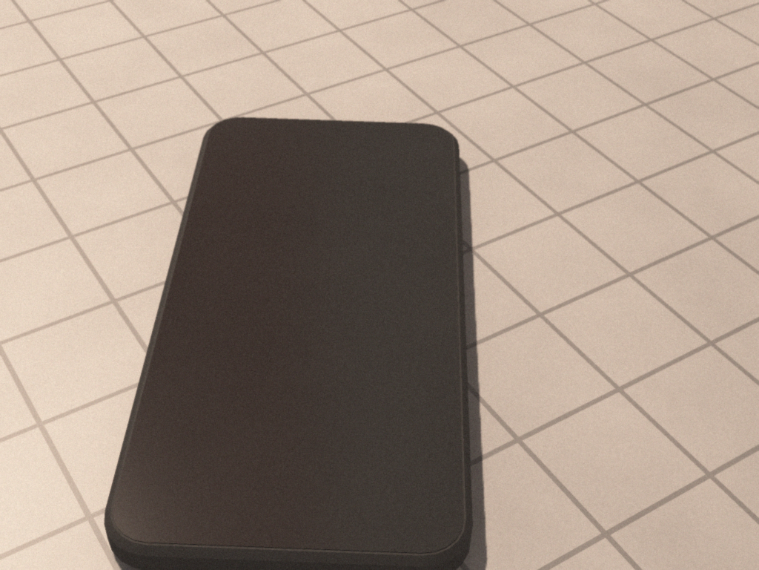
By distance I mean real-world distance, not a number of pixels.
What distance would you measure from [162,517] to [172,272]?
7.5 centimetres

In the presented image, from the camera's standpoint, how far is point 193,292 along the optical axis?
274 mm

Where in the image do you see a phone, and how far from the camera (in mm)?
(306, 360), 258 mm

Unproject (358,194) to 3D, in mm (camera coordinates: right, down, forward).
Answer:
(-6, -25, 305)

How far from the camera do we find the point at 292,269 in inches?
11.07

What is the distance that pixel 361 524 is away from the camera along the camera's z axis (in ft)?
0.73

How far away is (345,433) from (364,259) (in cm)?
5.8

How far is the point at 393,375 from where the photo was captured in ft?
0.83

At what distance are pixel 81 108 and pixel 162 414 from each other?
0.14 m

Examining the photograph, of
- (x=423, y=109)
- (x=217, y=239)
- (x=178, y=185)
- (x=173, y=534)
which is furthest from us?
(x=423, y=109)

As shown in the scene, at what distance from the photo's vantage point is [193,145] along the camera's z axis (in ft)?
1.10

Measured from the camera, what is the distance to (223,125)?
328 mm

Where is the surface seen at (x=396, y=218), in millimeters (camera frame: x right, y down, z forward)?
(4, -18, 297)

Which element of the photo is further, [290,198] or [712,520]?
[290,198]

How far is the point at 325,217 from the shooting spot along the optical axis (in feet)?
0.97

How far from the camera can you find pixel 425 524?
0.22m

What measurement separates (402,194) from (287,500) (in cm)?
10.6

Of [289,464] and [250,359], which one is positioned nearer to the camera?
[289,464]
